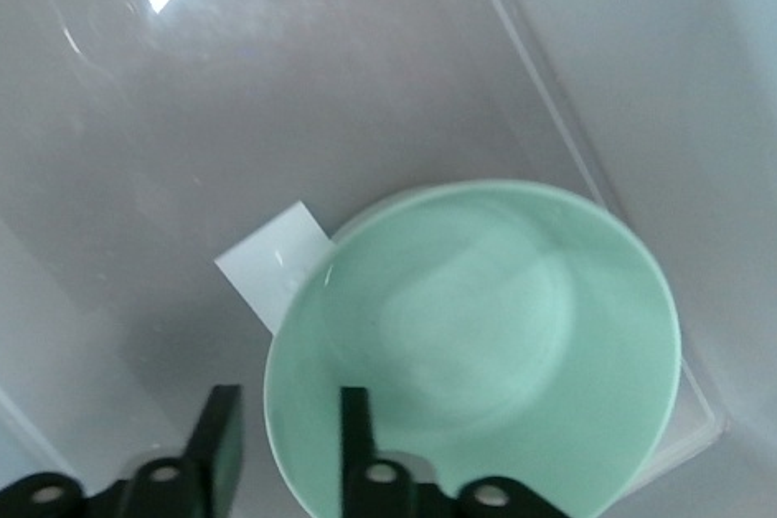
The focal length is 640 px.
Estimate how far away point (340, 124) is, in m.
0.21
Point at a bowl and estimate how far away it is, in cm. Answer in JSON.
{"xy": [489, 340], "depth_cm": 22.8}
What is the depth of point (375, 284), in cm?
22.0
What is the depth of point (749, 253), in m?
0.24
